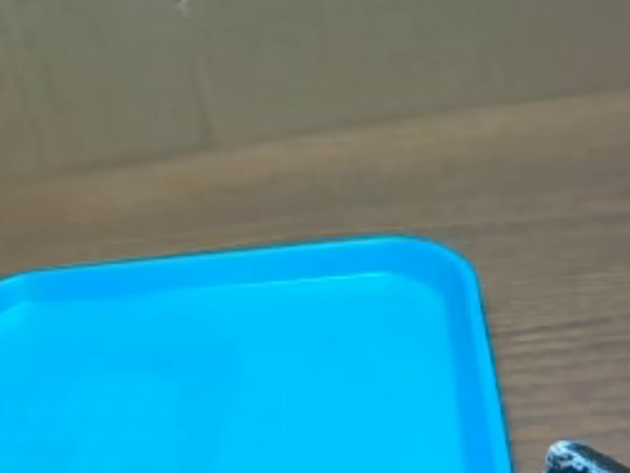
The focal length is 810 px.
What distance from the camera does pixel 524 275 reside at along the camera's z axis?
1.424ft

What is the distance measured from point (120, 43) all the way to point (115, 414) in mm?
333

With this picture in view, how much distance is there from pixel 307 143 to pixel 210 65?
0.095m

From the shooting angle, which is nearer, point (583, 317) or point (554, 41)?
point (583, 317)

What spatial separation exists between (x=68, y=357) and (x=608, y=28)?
16.42 inches

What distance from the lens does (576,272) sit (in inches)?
16.89

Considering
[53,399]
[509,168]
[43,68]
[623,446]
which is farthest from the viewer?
[43,68]

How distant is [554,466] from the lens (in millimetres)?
102

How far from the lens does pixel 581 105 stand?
591 mm

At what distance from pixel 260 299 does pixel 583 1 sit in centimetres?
31.0

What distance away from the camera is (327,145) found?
610mm

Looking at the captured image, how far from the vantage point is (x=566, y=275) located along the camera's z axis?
0.429 metres

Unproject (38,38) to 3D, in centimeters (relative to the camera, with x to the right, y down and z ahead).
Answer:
(-22.0, -15.8, 61.2)

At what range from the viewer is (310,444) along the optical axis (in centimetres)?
35.0

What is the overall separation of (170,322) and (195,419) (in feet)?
0.267

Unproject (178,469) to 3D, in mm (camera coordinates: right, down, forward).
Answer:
(-59, 100, 347)

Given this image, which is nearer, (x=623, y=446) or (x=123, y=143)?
(x=623, y=446)

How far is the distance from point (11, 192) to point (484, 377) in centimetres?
44.7

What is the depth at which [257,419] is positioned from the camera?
367 mm

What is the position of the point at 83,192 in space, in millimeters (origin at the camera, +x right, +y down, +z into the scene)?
(-183, -34, 621)

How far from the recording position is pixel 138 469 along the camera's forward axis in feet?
1.147

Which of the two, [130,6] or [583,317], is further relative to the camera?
[130,6]

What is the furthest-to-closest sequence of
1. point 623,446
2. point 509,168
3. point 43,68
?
point 43,68, point 509,168, point 623,446
